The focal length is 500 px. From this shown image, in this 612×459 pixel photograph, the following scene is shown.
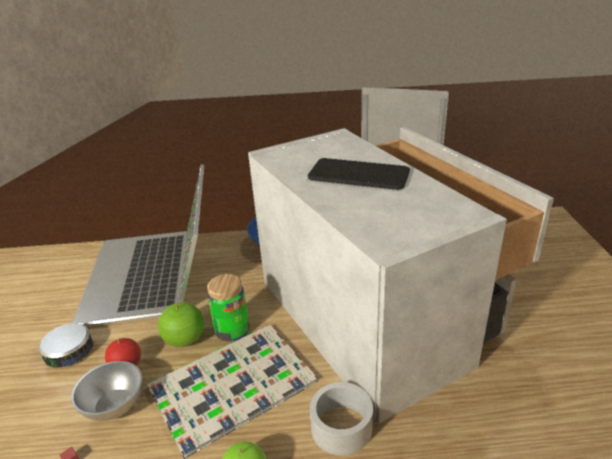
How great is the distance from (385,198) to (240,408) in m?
0.405

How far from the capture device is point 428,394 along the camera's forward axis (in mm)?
807

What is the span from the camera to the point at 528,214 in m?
0.800

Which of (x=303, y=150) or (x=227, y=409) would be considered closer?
(x=227, y=409)

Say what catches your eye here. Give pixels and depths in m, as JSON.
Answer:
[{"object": "bowl", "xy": [107, 391], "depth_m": 0.852}, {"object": "laptop", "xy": [140, 274], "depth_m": 1.113}, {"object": "jar", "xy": [228, 307], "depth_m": 0.890}, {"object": "phone", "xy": [360, 173], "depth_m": 0.816}]

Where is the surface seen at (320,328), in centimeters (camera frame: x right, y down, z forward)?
(2.6, 17.1, 86.2)

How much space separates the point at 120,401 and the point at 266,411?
0.245m

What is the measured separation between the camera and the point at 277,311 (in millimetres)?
1005

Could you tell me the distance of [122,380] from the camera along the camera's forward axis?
859 mm

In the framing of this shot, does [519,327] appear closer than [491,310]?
No

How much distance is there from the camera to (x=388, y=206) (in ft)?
2.422

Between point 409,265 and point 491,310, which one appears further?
point 491,310

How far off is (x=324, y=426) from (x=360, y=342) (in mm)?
130

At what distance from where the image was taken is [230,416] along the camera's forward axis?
0.788m

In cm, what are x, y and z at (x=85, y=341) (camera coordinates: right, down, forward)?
(-39.8, 20.3, 92.0)

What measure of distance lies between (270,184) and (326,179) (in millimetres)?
114

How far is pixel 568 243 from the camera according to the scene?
1146 mm

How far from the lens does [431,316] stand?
70.8cm
